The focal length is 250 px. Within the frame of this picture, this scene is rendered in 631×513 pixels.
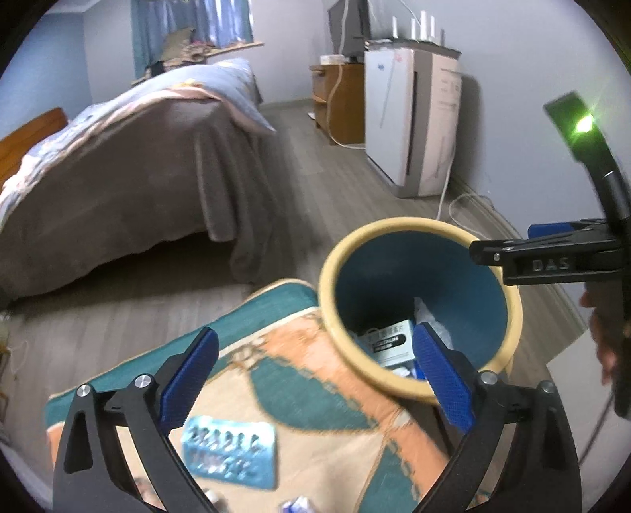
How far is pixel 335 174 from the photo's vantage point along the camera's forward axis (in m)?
1.05

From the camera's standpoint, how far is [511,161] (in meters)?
0.55

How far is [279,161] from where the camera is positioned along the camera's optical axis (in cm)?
120.2

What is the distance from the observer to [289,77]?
2292mm

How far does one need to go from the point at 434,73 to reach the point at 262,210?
70.4cm

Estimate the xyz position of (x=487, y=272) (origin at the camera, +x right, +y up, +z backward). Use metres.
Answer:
(0.244, -0.022, -0.285)

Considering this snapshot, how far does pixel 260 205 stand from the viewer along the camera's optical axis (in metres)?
0.65

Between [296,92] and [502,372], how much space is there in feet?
10.15

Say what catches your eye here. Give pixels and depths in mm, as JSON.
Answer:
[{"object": "bin", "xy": [411, 226], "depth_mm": 343}, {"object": "patterned rug", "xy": [316, 395], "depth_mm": 209}, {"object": "silver-blue pill blister pack", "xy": [230, 447], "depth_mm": 170}]

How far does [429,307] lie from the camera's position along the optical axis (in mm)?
426

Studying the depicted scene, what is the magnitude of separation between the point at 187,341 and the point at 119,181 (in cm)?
46.5

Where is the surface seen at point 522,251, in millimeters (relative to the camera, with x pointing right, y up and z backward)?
(124, 3, -109)

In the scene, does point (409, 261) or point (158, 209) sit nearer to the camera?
point (409, 261)

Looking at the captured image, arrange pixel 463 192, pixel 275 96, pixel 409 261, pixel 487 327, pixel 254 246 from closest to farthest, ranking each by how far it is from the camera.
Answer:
pixel 487 327, pixel 409 261, pixel 254 246, pixel 463 192, pixel 275 96

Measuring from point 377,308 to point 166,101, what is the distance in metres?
0.61

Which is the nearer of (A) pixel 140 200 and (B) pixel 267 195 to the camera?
(A) pixel 140 200

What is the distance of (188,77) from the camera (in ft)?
1.29

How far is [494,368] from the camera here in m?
0.17
